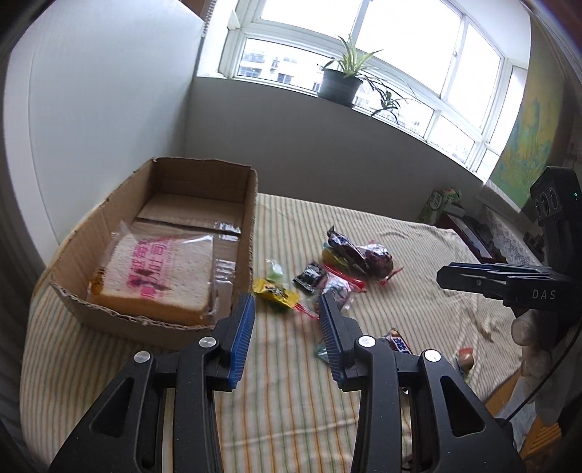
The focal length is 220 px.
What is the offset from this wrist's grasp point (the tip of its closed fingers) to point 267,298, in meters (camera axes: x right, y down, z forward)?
(-0.020, 0.024, 0.095)

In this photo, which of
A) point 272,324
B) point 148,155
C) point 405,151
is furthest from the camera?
point 405,151

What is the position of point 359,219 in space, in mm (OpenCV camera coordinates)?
(140, -43, 414)

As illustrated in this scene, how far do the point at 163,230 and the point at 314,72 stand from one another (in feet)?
4.827

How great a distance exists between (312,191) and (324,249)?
2.003 feet

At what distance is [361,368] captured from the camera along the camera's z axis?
66 mm

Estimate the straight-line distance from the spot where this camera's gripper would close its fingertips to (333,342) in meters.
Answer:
0.055

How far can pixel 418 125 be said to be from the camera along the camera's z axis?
4.658ft

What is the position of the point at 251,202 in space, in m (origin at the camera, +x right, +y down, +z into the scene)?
(-0.043, -0.048, 0.268)

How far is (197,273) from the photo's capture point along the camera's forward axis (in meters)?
0.175

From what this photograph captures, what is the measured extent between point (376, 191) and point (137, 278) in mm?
928

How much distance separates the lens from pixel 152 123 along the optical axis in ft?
1.260

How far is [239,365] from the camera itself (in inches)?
2.89

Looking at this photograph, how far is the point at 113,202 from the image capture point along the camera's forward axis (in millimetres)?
196

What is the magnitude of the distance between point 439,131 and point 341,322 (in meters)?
2.101

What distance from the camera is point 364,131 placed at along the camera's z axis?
2.345ft

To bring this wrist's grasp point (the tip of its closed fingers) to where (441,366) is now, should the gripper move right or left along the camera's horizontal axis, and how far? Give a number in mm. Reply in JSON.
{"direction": "right", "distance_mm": 54}

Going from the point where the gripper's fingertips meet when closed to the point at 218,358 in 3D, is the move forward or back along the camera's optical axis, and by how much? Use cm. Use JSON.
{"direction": "back", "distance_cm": 6.0}

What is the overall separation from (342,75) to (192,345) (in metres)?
0.816

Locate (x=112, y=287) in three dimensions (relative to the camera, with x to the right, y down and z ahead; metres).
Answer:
(-0.139, 0.037, 0.136)

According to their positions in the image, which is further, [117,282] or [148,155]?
[148,155]

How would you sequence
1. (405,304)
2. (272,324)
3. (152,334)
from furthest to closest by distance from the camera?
(405,304), (272,324), (152,334)

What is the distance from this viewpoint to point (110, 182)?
281 mm

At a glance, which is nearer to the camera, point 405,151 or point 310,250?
point 310,250

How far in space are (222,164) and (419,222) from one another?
1.046 meters

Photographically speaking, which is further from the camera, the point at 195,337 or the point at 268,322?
the point at 268,322

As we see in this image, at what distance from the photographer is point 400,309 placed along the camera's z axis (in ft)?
0.853
